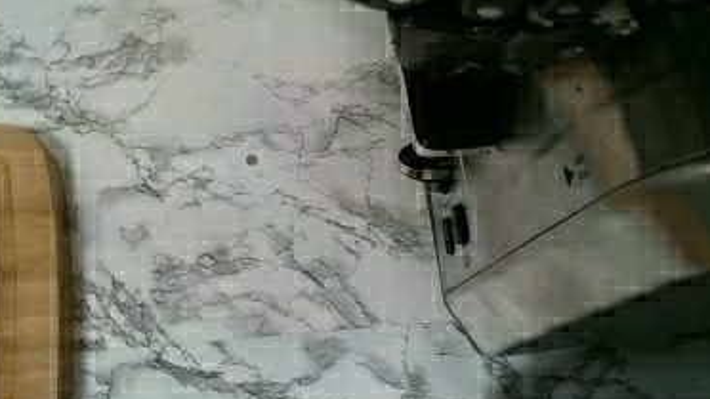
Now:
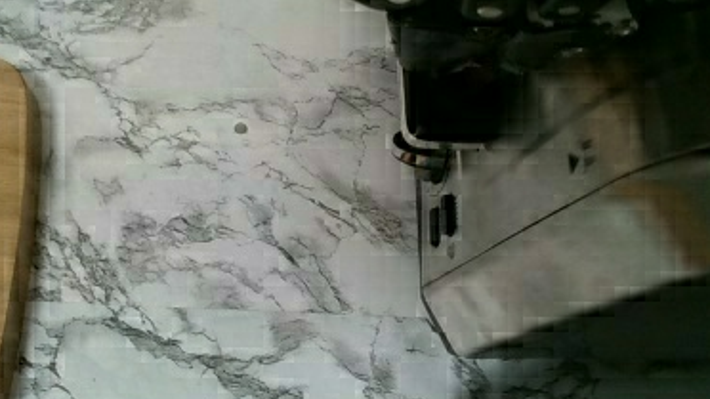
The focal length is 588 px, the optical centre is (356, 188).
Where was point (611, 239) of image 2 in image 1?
[614, 246]
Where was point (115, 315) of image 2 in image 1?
[158, 356]
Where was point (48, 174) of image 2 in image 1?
[77, 230]
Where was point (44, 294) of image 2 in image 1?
[90, 345]
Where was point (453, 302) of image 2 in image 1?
[475, 307]
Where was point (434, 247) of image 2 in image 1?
[450, 255]
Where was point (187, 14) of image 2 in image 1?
[187, 55]
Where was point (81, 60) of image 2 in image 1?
[91, 114]
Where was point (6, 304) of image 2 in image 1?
[57, 360]
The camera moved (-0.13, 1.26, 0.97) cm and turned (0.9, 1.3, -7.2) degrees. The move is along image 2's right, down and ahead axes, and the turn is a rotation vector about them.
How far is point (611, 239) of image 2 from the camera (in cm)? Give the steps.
Match in image 1: (614, 246)
Lens distortion: small
Corrected for the turn = (614, 246) rotated by (-0.9, -1.3, 7.2) degrees = (589, 286)
Shift in y = 286 - 239 = 47 px
Pixels from centre = 286 - 188 = 98 px
Depth = (focal length × move down - pixels from centre × move ahead) / shift = (588 × 1.26 - 98 × 0.97) / 47 = (740.88 - 95.06) / 47 = 645.82 / 47 = 13.7 cm
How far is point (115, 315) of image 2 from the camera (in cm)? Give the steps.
Match in image 1: (158, 356)
Lens distortion: small
Corrected for the turn = (158, 356) rotated by (-0.9, -1.3, 7.2) degrees = (122, 340)
Shift in y = 340 - 315 = 25 px
Pixels from centre = 340 - 188 = 152 px
Depth = (focal length × move down - pixels from centre × move ahead) / shift = (588 × 1.26 - 152 × 0.97) / 25 = (740.88 - 147.44) / 25 = 593.44 / 25 = 23.7 cm
